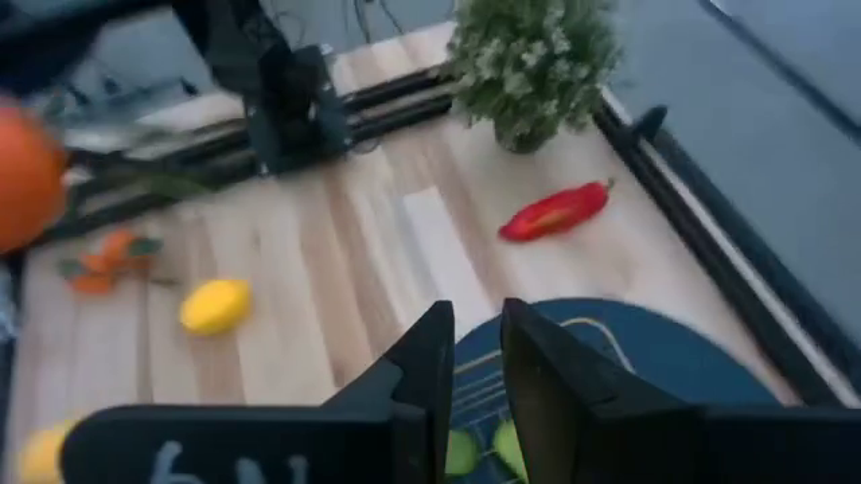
(1) teleop here, will the red pepper fit between the pads at 4 inches open? True or false?
Solution: true
(2) Give an estimate of the overall length of the red pepper.
Solution: 5.0 inches
(3) Find the depth of the red pepper.
Solution: 18.6 inches
